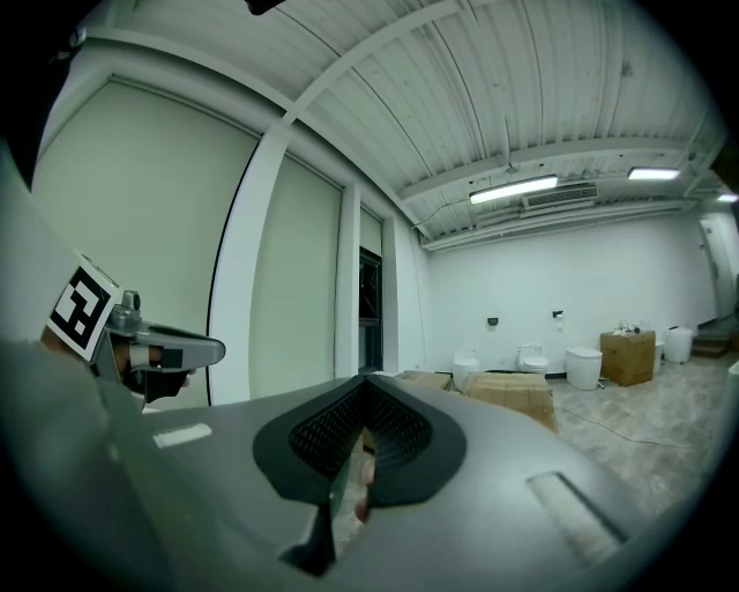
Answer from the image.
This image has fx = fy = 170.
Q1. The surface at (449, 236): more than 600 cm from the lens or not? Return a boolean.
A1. False

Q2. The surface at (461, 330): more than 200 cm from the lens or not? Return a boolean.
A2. True

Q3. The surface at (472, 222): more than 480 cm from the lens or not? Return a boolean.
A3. False

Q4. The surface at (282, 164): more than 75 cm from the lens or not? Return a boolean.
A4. True

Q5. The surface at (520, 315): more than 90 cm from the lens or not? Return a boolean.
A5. True

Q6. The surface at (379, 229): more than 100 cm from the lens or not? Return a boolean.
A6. True

